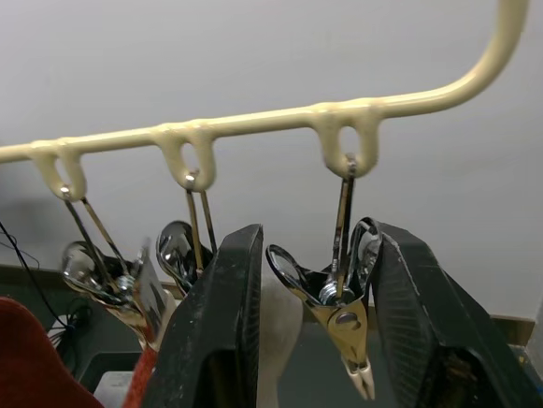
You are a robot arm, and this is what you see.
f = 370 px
Input: Quick one: depth of the spot at pixel (x=209, y=150) in cm? No need to be exact.
Output: Looking through the camera, the spot at pixel (x=209, y=150) is about 10 cm away.
Input: What is the depth value of the spot at pixel (x=514, y=17) in cm? No need to be exact.
Output: The distance from the camera to the spot at pixel (x=514, y=17) is 6 cm.
Input: dist the spot at pixel (x=209, y=150) to the spot at pixel (x=514, y=17) in cm? No need to be exact.
Output: The distance from the spot at pixel (x=209, y=150) to the spot at pixel (x=514, y=17) is 7 cm.
Input: What's the camera's distance to the spot at pixel (x=251, y=263) in cm? No need to be exact.
Output: In this image, the depth of the spot at pixel (x=251, y=263) is roughly 8 cm.
